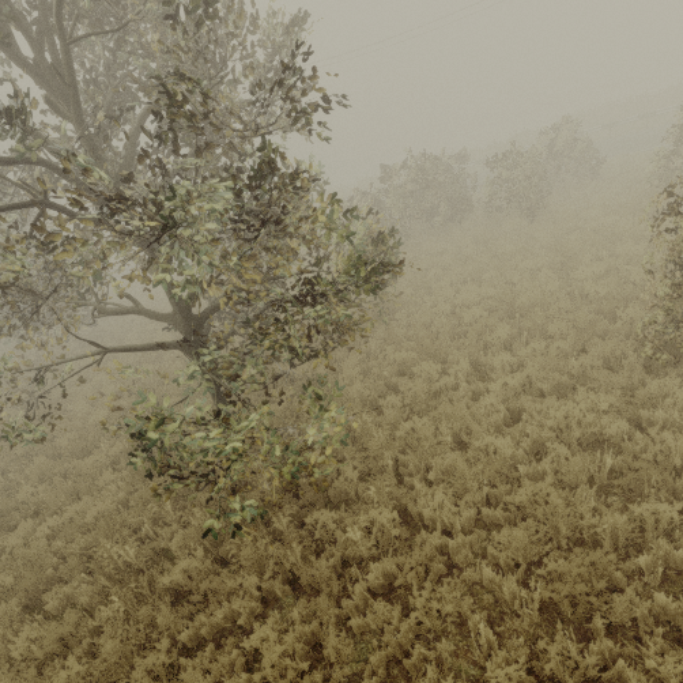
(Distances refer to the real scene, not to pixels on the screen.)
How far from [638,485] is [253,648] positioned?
5.16 meters

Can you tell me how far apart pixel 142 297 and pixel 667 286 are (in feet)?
90.7

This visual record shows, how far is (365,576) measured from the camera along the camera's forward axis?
548 centimetres

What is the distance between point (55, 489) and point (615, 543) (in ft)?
34.3

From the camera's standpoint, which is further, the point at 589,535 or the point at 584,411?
the point at 584,411

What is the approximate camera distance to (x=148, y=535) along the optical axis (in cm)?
720

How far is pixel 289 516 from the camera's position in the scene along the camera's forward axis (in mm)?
6608

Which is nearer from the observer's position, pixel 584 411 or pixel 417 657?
pixel 417 657

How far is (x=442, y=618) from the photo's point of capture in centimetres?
445

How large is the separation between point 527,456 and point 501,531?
1247 mm

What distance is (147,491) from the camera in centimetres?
800

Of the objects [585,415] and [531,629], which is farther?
[585,415]

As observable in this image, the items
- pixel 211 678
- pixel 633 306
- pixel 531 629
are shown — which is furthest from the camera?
pixel 633 306

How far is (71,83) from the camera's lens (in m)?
6.43

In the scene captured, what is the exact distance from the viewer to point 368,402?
27.9 feet

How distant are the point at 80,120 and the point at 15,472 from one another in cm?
921

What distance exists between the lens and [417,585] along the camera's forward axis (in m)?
4.94

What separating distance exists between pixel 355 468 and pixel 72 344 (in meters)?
19.4

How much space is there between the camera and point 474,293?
11.4 meters

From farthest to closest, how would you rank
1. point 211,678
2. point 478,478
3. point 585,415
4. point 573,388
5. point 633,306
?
point 633,306 > point 573,388 > point 585,415 > point 478,478 > point 211,678

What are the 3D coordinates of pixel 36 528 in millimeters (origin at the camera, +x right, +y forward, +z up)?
(-5968, 8631, -3705)

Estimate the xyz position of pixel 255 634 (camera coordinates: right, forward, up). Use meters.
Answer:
(-0.97, 4.76, -3.34)
